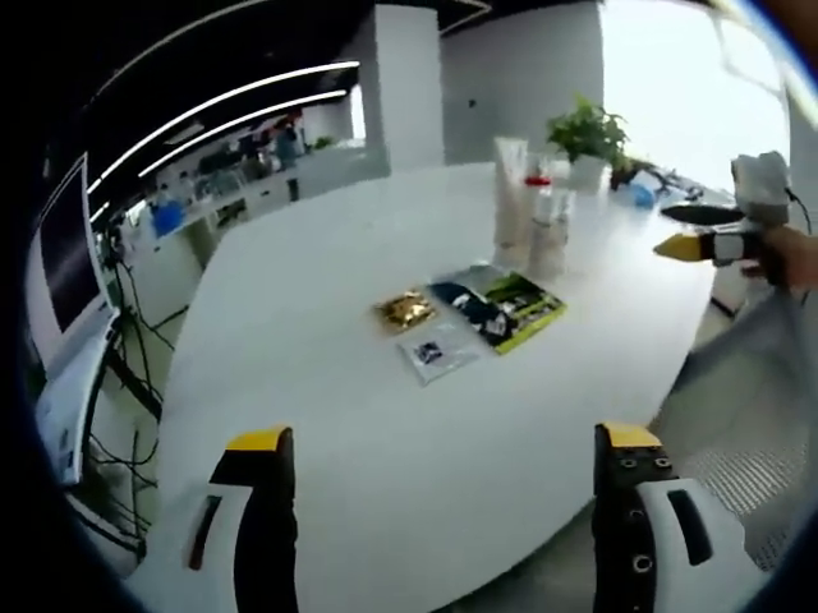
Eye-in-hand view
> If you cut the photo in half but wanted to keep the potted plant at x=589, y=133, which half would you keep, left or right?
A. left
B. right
B.
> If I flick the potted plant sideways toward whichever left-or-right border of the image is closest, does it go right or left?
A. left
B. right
B.
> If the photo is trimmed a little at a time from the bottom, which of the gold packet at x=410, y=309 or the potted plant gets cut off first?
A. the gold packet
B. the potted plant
A.
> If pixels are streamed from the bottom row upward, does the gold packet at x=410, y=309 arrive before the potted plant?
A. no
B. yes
B.
